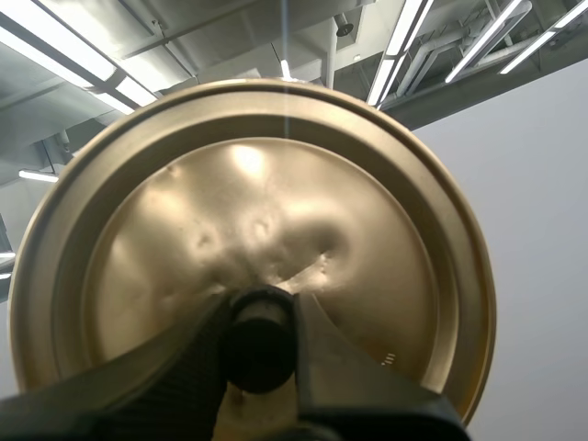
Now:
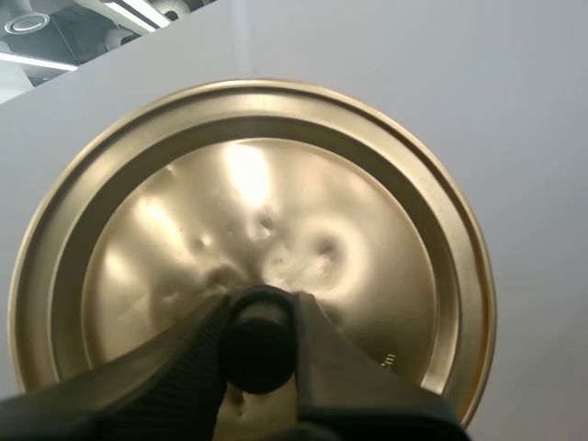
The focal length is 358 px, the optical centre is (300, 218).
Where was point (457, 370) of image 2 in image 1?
moved
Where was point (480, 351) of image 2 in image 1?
moved
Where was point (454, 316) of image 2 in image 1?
moved
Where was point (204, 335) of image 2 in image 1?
on the gripper
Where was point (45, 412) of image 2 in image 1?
on the gripper
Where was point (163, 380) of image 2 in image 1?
on the gripper
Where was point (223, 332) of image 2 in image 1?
on the gripper
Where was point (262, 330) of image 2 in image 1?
on the gripper
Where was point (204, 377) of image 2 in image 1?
on the gripper
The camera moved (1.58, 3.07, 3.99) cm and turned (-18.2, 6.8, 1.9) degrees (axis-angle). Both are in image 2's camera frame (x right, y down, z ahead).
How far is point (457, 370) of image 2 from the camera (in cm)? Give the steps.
In image 1: it moved, so can't triangulate
Estimated depth ≈ 14.0 cm
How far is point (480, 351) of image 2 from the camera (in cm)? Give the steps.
In image 1: it moved, so can't triangulate
Estimated depth ≈ 14.1 cm
